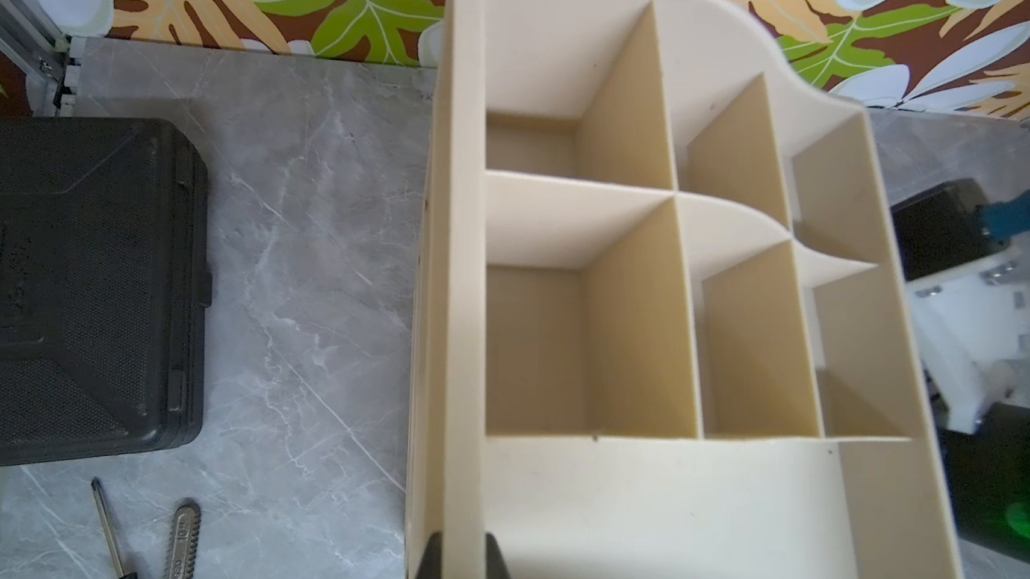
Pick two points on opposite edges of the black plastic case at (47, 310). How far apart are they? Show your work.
Actual size ≈ 22.6 cm
Edge pixels: (47, 118), (47, 460)
Size in pixels = 460 − 118 = 342 px
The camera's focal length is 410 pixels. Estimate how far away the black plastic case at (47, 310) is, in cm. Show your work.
Depth = focal length × actual size ÷ size in pixels = 410 × 22.6 ÷ 342 = 27.1 cm
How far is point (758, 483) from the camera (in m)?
0.154
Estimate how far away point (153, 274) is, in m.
0.285
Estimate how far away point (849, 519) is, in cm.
15.6
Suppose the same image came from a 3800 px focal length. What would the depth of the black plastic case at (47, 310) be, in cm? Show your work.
Depth = focal length × actual size ÷ size in pixels = 3800 × 22.6 ÷ 342 = 251.1 cm
